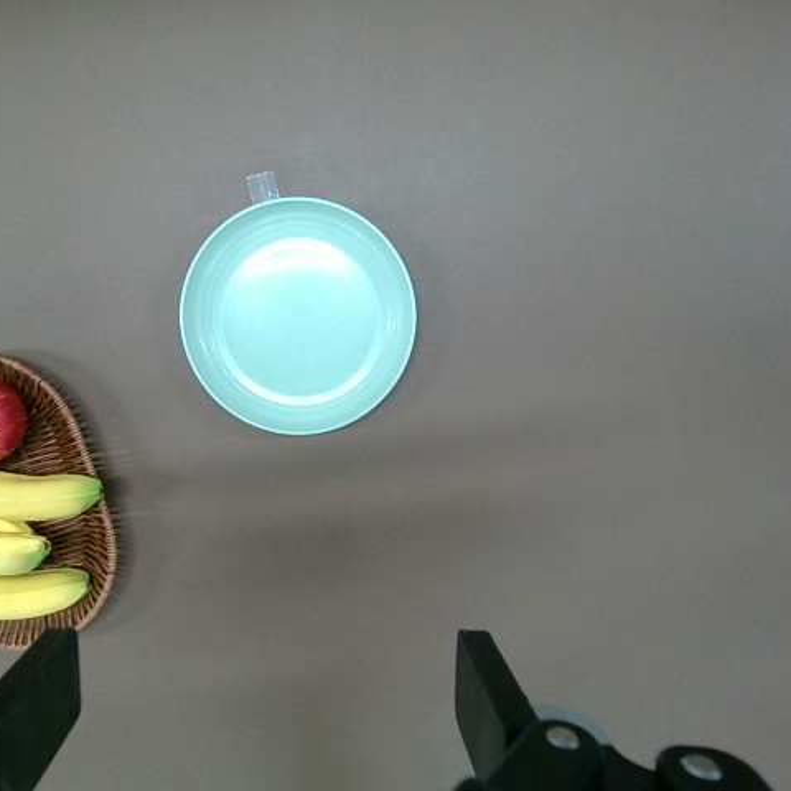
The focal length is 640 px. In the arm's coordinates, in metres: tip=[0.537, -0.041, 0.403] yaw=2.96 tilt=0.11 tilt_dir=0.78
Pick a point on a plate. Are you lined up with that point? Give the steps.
Plate: pixel (300, 315)
Going straight down, the gripper lands at: (327, 392)
Error right in the image ≈ -0.021 m
Error up in the image ≈ 0.067 m
Image right, in the arm's axes = (cos(yaw), sin(yaw)) = (cos(2.96), sin(2.96)) = (-0.984, 0.181)
Image up, in the arm's axes = (-sin(yaw), cos(yaw)) = (-0.181, -0.984)
Move = error right × image right + error up × image up = -0.021 × (-0.984, 0.181) + 0.067 × (-0.181, -0.984) = (0.009, -0.070) m
Target = tip + move = (0.537, -0.041) + (0.009, -0.070) = (0.546, -0.111) m
Length of the move = √(0.009² + (-0.070)²) = 0.071 m
Lined up (within 0.02 m)? 0.071 ≥ 0.02, so no
